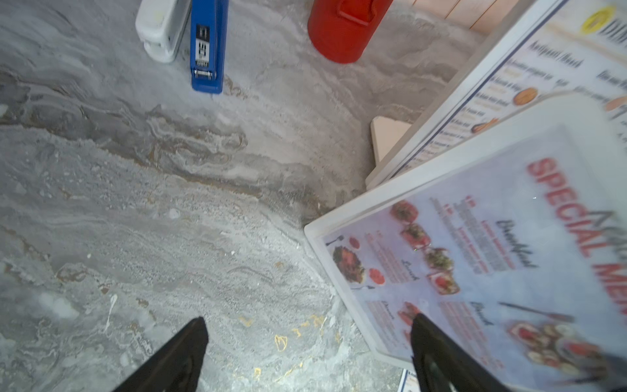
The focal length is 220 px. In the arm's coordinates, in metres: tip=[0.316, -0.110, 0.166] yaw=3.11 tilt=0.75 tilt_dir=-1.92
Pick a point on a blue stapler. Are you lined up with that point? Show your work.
Blue stapler: at (210, 25)
Where the gripper would land, going straight down: (268, 284)
Gap right in the picture ≈ -0.075 m
Gap up in the picture ≈ 0.245 m
Picture right, in the arm's axes = (cos(yaw), sin(yaw)) = (cos(3.11), sin(3.11)) = (-1.000, 0.032)
Picture up, in the arm's axes = (-sin(yaw), cos(yaw)) = (-0.032, -1.000)
Move = gap right × picture right + gap up × picture up = -0.075 × (-1.000, 0.032) + 0.245 × (-0.032, -1.000) = (0.067, -0.247) m
Goal = tip + move = (0.316, -0.110) + (0.067, -0.247) = (0.383, -0.357) m
Distance to move = √(0.067² + (-0.247)²) = 0.256 m
Lined up (within 0.02 m)? 0.256 ≥ 0.02, so no
